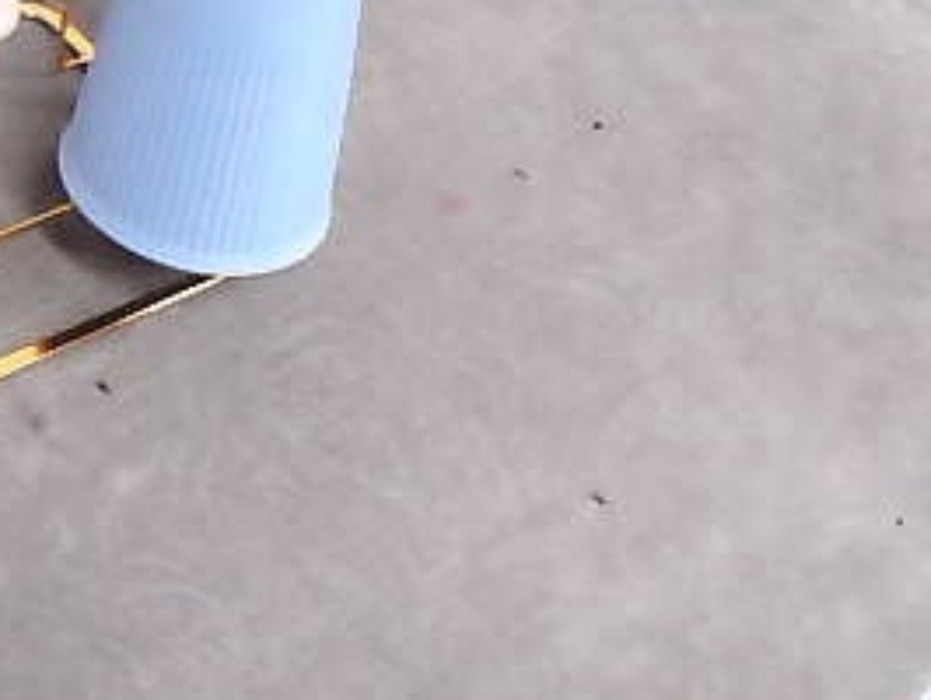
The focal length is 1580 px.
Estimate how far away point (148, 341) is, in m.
0.511
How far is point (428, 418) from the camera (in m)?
0.539
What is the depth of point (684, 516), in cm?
55.8
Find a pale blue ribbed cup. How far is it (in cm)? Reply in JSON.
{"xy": [204, 127], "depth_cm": 44.5}
